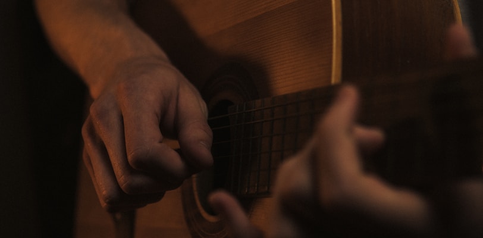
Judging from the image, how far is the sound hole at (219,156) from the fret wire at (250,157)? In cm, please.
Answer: About 5.4cm.
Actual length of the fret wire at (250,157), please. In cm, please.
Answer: About 5.3cm.
